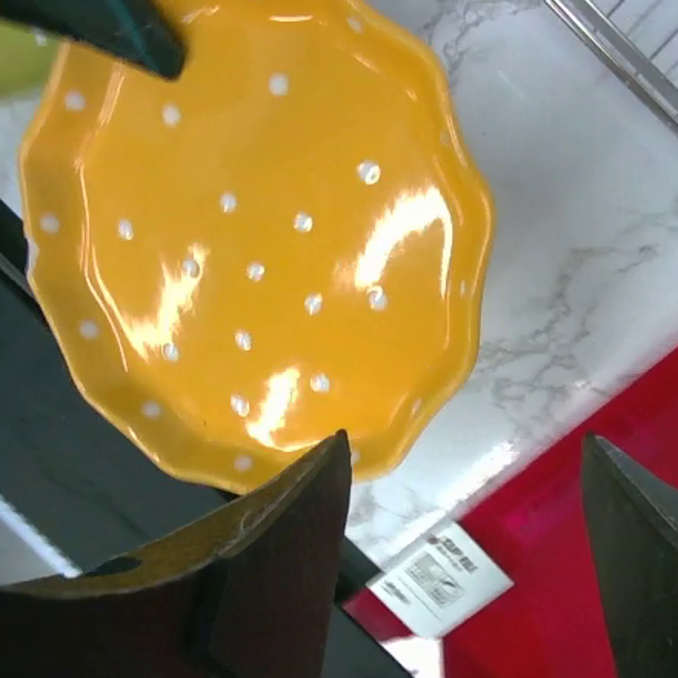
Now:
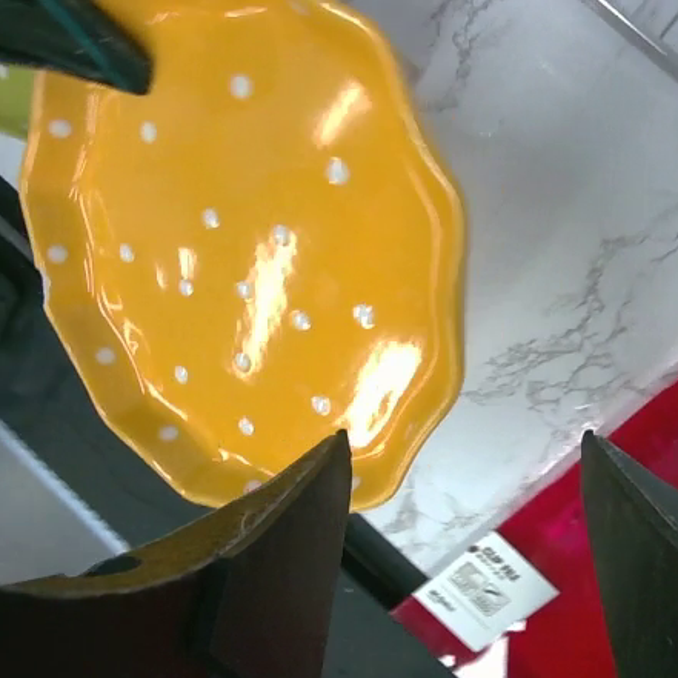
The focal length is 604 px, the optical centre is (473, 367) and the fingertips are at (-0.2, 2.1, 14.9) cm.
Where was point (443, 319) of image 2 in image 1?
[461, 308]
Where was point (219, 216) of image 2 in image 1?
[237, 201]
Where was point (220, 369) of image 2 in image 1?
[217, 348]
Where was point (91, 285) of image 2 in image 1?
[82, 259]
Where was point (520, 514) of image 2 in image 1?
[481, 506]
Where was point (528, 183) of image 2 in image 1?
[507, 193]
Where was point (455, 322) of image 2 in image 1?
[474, 311]
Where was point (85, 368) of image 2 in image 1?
[66, 340]
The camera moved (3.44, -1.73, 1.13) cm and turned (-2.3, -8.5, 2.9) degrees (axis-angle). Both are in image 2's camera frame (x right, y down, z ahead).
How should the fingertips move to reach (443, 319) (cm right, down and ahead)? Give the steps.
In image 1: (461, 308)
Lens distortion: small
Corrected for the turn = (461, 308) rotated by (2.3, 8.5, -2.9) degrees = (548, 281)
Disparity in x = 548 - 443 = 105 px
Pixels from centre = 548 - 473 = 75 px
Depth = (focal length * move right - pixels from centre * move ahead) / disparity = (604 * 3.44 - 75 * 1.13) / 105 = (2077.76 - 84.75) / 105 = 1993.01 / 105 = 19.0 cm
Right of the camera = (x - centre x) * depth / focal length = (443 - 473) * 19.0 / 604 = -0.9 cm
Down from the camera = (y - centre y) * depth / focal length = (319 - 367) * 19.0 / 604 = -1.5 cm
From the fingertips = (right, down, depth) - fingertips = (-0.9, -1.5, 19.0) - (-0.2, 2.1, 14.9) = (-0.7, -3.6, 4.1) cm
Between the fingers? no
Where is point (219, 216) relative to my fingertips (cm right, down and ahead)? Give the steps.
In image 1: (237, 201)
Lens distortion: small
Corrected for the turn = (237, 201) rotated by (2.3, 8.5, -2.9) degrees = (325, 192)
Disparity in x = 325 - 219 = 106 px
Pixels from centre = 325 - 473 = -148 px
Depth = (focal length * move right - pixels from centre * move ahead) / disparity = (604 * 3.44 - (-148) * 1.13) / 106 = (2077.76 - (-167.24)) / 106 = 2245 / 106 = 21.2 cm
Right of the camera = (x - centre x) * depth / focal length = (219 - 473) * 21.2 / 604 = -8.9 cm
Down from the camera = (y - centre y) * depth / focal length = (216 - 367) * 21.2 / 604 = -5.3 cm
From the fingertips = (right, down, depth) - fingertips = (-8.9, -5.3, 21.2) - (-0.2, 2.1, 14.9) = (-8.7, -7.4, 6.3) cm
Between the fingers? no
